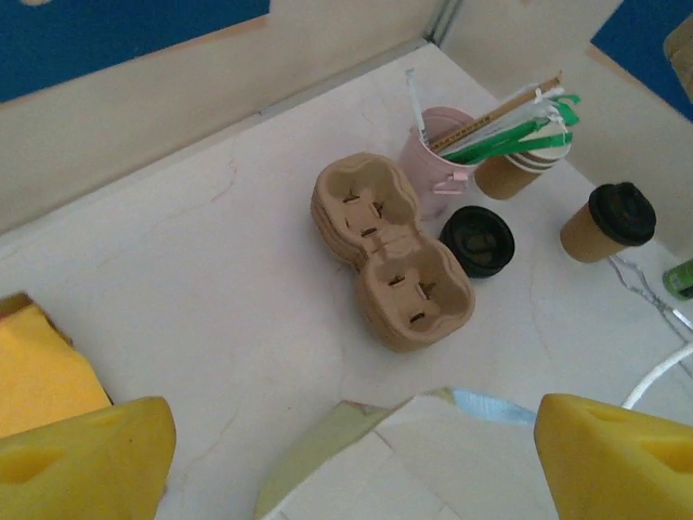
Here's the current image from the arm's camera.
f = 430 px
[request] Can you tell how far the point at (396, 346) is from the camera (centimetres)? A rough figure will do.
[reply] 42
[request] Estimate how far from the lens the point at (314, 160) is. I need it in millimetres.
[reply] 573
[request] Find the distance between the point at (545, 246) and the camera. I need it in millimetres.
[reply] 602
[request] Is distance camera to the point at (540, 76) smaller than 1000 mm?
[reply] Yes.
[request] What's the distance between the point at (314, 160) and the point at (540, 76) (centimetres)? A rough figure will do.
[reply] 44
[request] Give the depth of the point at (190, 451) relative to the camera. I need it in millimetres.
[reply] 384
